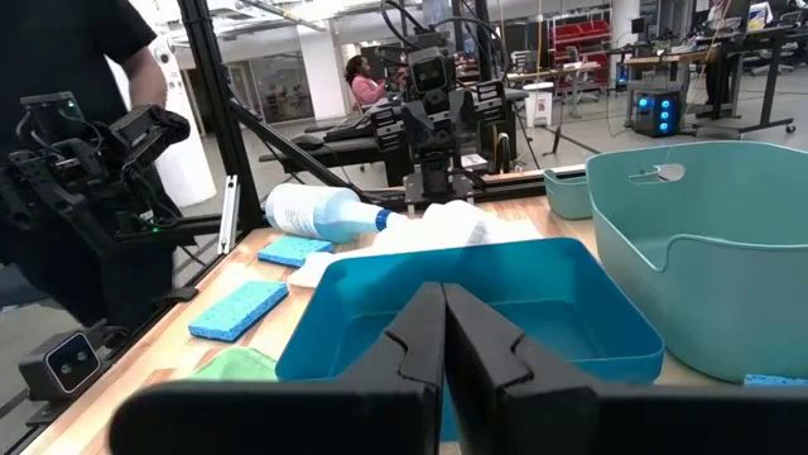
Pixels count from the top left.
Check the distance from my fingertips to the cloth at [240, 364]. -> approx. 339 millimeters
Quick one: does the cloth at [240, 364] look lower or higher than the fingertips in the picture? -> lower
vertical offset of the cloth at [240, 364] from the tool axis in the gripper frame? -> 199 millimeters down
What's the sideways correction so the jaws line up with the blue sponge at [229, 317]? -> 205 millimeters to the left
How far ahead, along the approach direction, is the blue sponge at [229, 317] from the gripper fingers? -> approx. 294 millimeters
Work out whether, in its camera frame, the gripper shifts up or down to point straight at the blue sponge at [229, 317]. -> down
